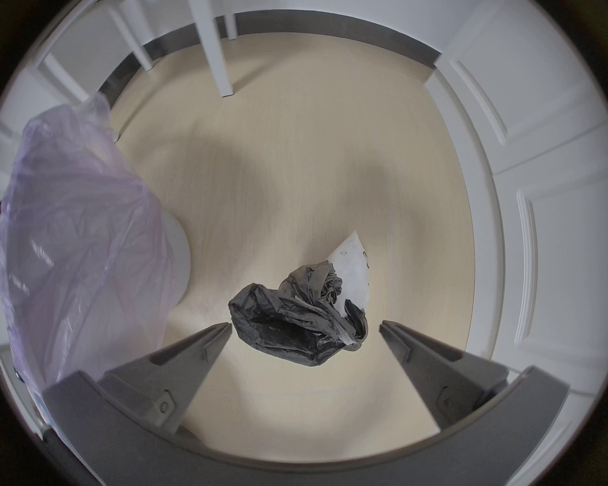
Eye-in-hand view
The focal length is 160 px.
Looking at this photo, what's the depth of the point at (184, 259)? Measure in centimetres. Roughly is fine. Digits only. 22
Tell me how far into the scene the point at (180, 327) sits, measured from the camera. Measure in centimetres. Roughly is fine. Digits only. 22
How far is the point at (216, 267) from where the picture was taken? Measure in centimetres. Roughly is fine. Digits only. 23
Please compute the straight-line distance between the point at (184, 259) and the point at (389, 164). Measure in centimetres. Roughly is fine. Digits only. 40
Which is farther out, the point at (364, 234) or the point at (185, 370)? point at (364, 234)
The point at (412, 166) is how far from the camera? Measure in centimetres. Roughly is fine. Digits only. 28
The point at (412, 166) to the point at (216, 267), how far? Measure in centimetres. Roughly is fine. Digits only. 41
